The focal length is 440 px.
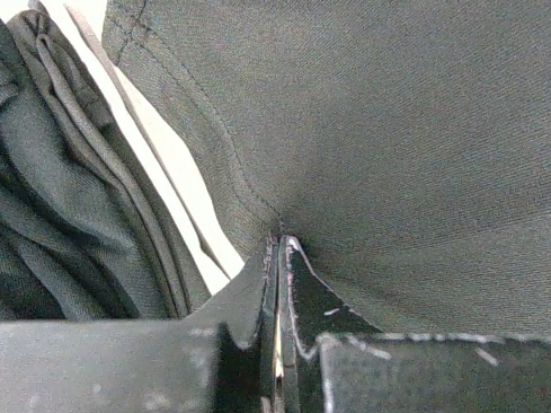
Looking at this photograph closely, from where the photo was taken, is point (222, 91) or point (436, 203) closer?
point (436, 203)

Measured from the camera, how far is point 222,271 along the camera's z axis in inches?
7.62

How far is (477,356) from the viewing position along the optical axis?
0.03 metres

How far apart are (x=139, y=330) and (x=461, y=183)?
0.276 feet

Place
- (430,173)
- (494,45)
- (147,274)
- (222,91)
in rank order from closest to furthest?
(494,45) → (430,173) → (222,91) → (147,274)

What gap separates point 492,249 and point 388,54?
50 millimetres

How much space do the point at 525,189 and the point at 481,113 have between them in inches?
0.71

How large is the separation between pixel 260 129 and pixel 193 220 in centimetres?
6.9

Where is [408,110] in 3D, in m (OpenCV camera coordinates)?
(0.030, -0.022, 0.100)

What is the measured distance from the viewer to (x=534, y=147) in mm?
85

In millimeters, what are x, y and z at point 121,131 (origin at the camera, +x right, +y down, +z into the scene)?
(-64, -31, 180)

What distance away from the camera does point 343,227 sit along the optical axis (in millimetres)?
128

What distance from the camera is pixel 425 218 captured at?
10.8 centimetres

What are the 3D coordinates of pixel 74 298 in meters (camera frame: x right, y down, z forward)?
(-0.069, 0.031, 0.152)

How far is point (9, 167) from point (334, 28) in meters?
0.12

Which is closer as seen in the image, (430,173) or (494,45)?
(494,45)

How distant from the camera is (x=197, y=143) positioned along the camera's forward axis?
0.16 m

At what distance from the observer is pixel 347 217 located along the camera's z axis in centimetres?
12.5

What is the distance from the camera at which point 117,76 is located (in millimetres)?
180

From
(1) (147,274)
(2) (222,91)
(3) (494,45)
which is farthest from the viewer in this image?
(1) (147,274)

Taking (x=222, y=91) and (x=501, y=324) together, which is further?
(x=222, y=91)

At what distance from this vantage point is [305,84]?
117mm

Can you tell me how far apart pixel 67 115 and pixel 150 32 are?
0.04 m
